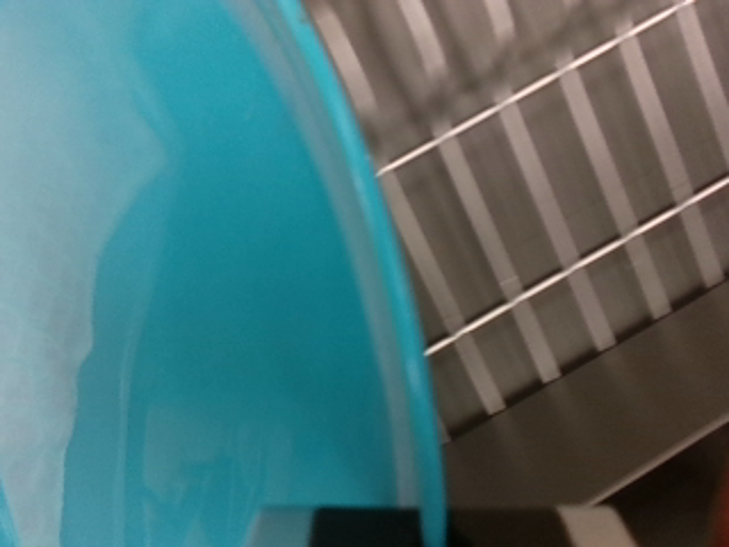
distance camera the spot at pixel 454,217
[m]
About 0.328 m

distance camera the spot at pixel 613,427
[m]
About 0.266 m

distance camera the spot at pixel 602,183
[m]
About 0.337 m

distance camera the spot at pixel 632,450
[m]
About 0.245 m

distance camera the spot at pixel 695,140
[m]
About 0.341 m

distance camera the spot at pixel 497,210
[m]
About 0.331 m

